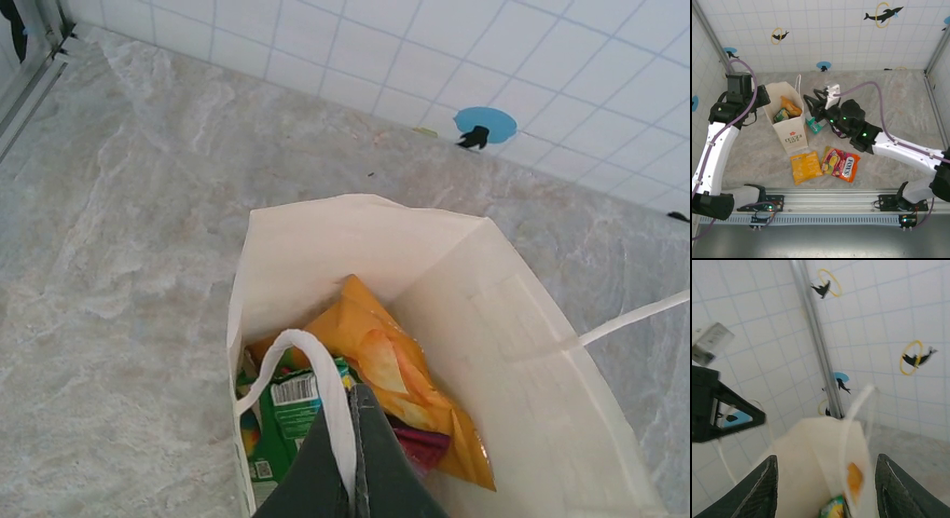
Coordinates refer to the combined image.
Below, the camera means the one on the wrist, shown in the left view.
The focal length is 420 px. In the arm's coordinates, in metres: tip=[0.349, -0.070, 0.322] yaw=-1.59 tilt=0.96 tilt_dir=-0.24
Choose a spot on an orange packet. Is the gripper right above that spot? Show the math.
Orange packet: pixel (393, 373)
Spot straight below the gripper: (254, 443)
Error right in the picture: about 0.075 m
Error up in the picture: about 0.038 m
Picture right, in the arm's axes = (cos(yaw), sin(yaw)) = (cos(-1.59), sin(-1.59)) = (-0.019, -1.000)
Picture up, in the arm's axes = (-sin(yaw), cos(yaw)) = (1.000, -0.019)
Move = error right * picture right + error up * picture up = 0.075 * (-0.019, -1.000) + 0.038 * (1.000, -0.019) = (0.037, -0.076) m
Target = tip + move = (0.349, -0.070) + (0.037, -0.076) = (0.386, -0.146) m
Length of the move = sqrt(0.037^2 + (-0.076)^2) = 0.085 m
Lined up (within 0.02 m)? 0.085 >= 0.02, so no
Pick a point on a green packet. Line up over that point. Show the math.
Green packet: pixel (283, 410)
Spot straight below the gripper: (254, 443)
Error right in the picture: about 0.016 m
Error up in the picture: about 0.020 m
Picture right, in the arm's axes = (cos(yaw), sin(yaw)) = (cos(-1.59), sin(-1.59)) = (-0.019, -1.000)
Picture up, in the arm's axes = (-sin(yaw), cos(yaw)) = (1.000, -0.019)
Move = error right * picture right + error up * picture up = 0.016 * (-0.019, -1.000) + 0.020 * (1.000, -0.019) = (0.020, -0.016) m
Target = tip + move = (0.349, -0.070) + (0.020, -0.016) = (0.369, -0.086) m
Length of the move = sqrt(0.020^2 + (-0.016)^2) = 0.026 m
Already lined up (within 0.02 m)? 0.026 >= 0.02, so no
